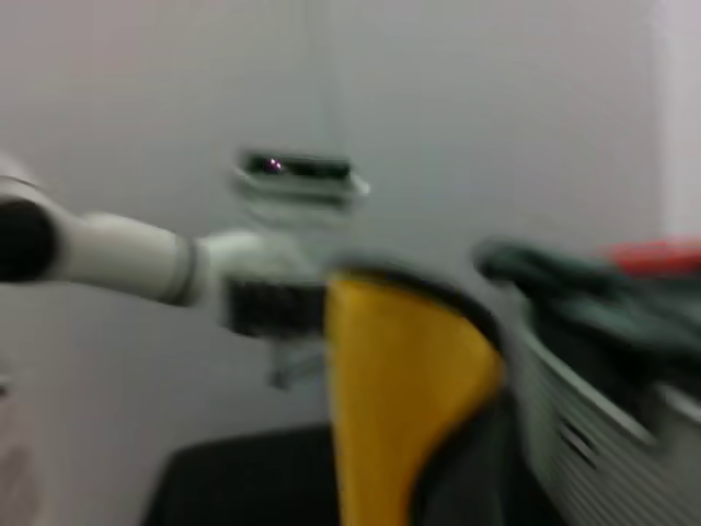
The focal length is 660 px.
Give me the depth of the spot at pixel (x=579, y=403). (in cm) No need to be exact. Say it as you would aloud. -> fifty-one centimetres
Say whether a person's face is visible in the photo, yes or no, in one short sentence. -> No, there is no face in view.
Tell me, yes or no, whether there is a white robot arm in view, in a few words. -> Yes, on the left
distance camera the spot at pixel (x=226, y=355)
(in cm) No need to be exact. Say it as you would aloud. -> seventy-seven centimetres
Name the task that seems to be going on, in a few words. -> Possibly sorting laundry
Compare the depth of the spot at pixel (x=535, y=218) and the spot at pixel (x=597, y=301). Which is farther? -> the spot at pixel (x=535, y=218)
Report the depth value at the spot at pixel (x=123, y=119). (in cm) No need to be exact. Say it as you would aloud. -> sixty-eight centimetres
